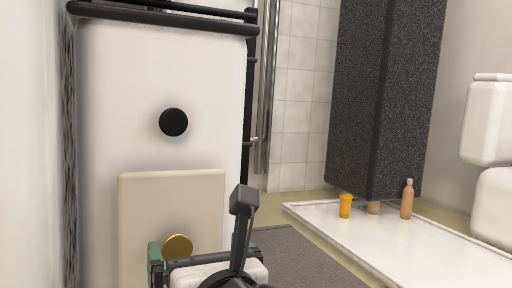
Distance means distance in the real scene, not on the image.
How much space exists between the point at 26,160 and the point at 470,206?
260.5cm

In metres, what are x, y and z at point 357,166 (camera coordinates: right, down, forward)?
(0.601, 0.133, 2.171)

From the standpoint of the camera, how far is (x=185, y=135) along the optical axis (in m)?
0.584

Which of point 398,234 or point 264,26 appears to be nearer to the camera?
point 398,234

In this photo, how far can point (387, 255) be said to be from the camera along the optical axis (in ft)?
5.463

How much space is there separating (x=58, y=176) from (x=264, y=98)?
2.000 metres

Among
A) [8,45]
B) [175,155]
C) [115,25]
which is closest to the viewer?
[8,45]

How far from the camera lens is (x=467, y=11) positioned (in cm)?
238.2

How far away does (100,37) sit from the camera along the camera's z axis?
0.513 m

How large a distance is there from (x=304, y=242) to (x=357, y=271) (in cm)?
30.7

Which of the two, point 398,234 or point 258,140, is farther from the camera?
point 258,140

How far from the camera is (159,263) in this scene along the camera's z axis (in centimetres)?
38.0

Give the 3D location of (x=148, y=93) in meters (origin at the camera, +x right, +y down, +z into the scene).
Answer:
(-0.161, -0.076, 0.551)

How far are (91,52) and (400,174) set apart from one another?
1.989 meters

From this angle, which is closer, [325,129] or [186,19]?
[186,19]

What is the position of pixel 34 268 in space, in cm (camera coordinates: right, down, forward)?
(-23.7, 13.3, 39.3)

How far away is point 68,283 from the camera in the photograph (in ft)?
2.248

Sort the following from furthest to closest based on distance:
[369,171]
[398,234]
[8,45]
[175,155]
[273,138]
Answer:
[273,138] > [369,171] > [398,234] > [175,155] > [8,45]

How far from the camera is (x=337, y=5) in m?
2.582

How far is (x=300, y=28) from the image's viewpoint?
249.8cm

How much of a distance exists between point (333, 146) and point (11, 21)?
2.176 meters

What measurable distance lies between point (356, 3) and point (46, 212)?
2.147 m

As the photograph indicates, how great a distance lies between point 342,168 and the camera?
230.2 cm
